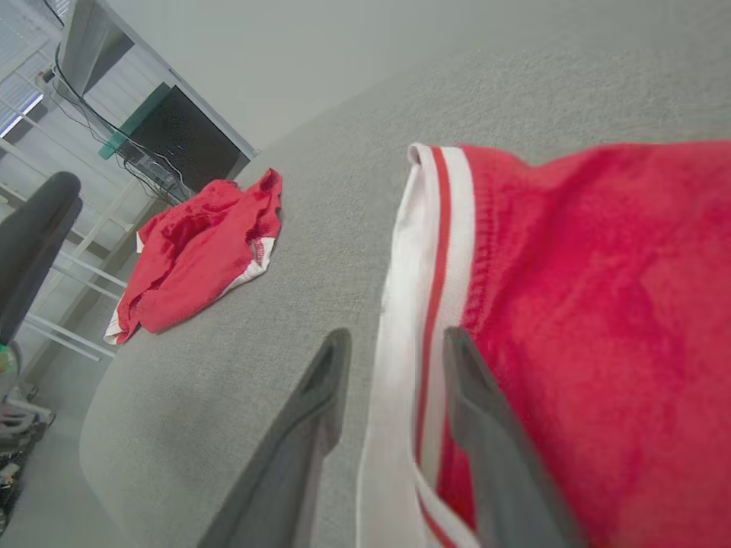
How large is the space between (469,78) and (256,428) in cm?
26.0

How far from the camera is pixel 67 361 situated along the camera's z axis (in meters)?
2.378

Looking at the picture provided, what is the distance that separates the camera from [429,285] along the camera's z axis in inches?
4.41

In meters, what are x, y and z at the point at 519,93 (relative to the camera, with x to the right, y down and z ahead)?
(0.085, -0.099, 0.208)

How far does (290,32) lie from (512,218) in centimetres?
81.7

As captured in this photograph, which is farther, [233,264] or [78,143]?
[78,143]

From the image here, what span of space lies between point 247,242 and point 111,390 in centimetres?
22.7

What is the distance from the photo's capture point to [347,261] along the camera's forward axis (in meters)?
0.215

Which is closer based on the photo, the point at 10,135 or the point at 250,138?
the point at 250,138

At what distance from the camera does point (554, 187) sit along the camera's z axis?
4.57 inches

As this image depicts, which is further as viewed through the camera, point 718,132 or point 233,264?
point 233,264

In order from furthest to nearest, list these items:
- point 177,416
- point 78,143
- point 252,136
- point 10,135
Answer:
1. point 78,143
2. point 10,135
3. point 252,136
4. point 177,416

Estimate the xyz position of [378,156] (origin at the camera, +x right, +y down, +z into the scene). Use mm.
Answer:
(10, -82, 272)

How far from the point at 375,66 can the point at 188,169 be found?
1470 mm

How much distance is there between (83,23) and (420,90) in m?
1.331

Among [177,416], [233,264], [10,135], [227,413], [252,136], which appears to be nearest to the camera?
[227,413]

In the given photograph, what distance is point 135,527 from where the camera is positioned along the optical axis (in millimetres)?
228

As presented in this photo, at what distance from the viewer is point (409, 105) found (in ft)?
0.986

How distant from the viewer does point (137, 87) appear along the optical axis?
236.9 centimetres

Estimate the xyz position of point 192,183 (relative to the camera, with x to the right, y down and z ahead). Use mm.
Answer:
(-849, -440, 1940)

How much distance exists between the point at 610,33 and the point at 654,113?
3.32 inches

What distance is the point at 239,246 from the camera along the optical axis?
296mm

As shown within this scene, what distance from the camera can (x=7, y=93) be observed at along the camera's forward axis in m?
2.181
